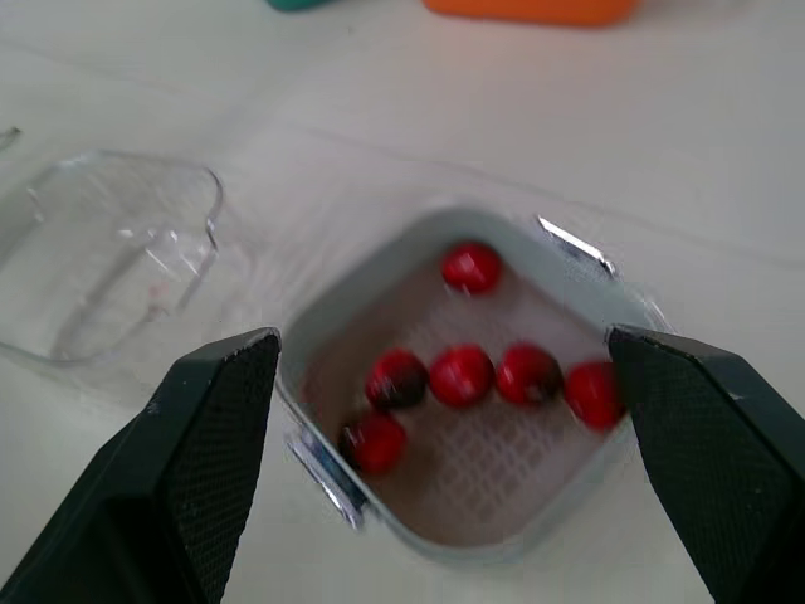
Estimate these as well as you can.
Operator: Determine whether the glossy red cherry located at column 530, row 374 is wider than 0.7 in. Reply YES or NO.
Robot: YES
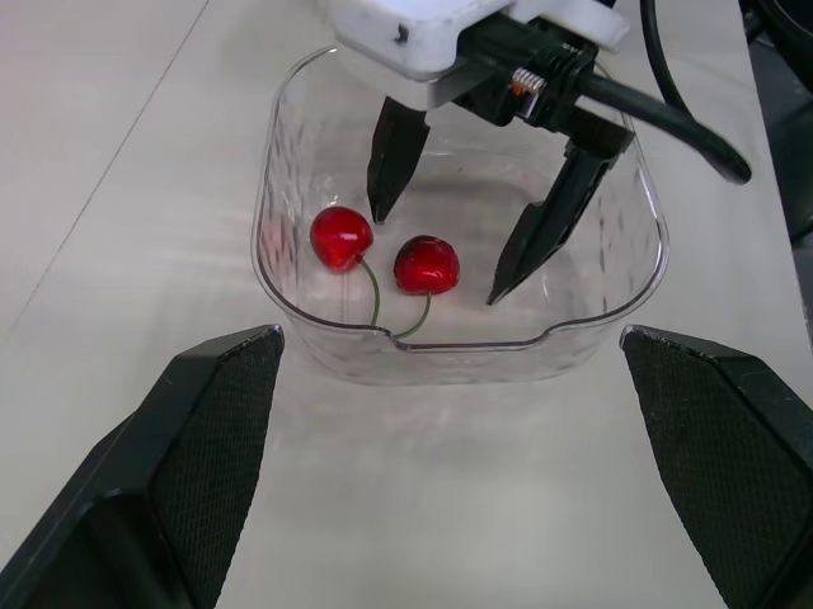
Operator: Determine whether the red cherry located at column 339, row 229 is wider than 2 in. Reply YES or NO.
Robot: NO
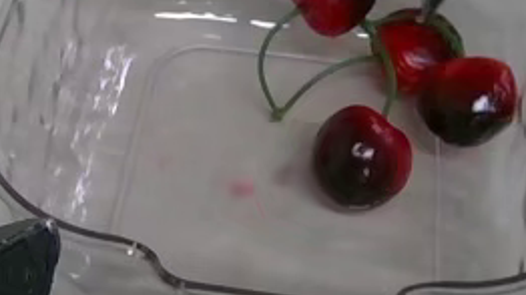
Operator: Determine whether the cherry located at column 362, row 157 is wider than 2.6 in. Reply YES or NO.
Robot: NO
